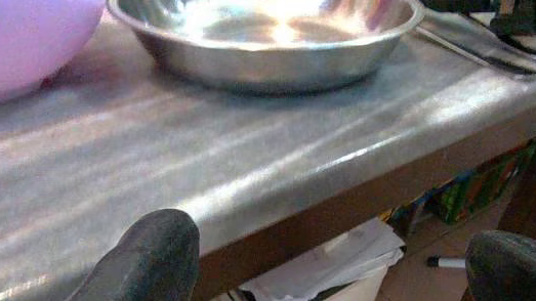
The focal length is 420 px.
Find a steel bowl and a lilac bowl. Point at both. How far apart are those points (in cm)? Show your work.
Steel bowl: at (261, 29), depth: about 25.3 cm
Lilac bowl: at (36, 13), depth: about 14.9 cm
Gap across the image: about 8.1 cm
Depth gap = 25.3 - 14.9 = 10.4 cm
Total distance = sqrt(gap across the image^2 + depth gap^2) = sqrt(8.1^2 + 10.4^2) = 13.2 cm
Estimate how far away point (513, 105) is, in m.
0.225
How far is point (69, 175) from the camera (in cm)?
14.8
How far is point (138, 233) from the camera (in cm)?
8.2
